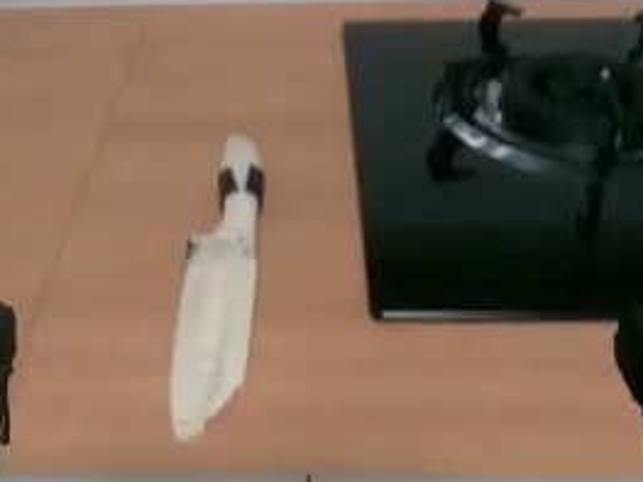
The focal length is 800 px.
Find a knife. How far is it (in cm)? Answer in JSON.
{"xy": [221, 253], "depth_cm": 49.8}
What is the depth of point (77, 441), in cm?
41.6
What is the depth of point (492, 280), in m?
0.49
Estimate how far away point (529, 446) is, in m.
0.41
